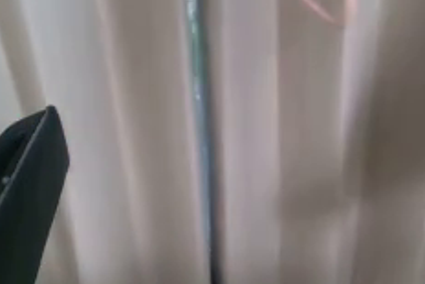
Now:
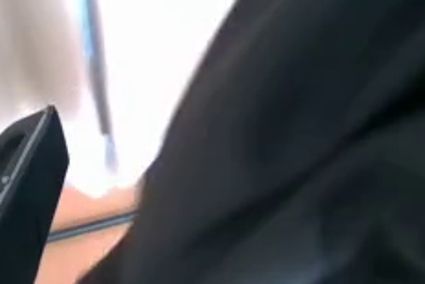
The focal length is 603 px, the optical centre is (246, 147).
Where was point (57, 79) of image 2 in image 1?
[180, 243]
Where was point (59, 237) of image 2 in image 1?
out of view
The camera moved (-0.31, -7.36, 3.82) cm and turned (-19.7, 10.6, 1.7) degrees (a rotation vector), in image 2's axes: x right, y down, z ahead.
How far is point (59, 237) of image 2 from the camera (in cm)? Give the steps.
Match in image 1: out of view, so can't triangulate
Depth by eye: about 119.4 cm
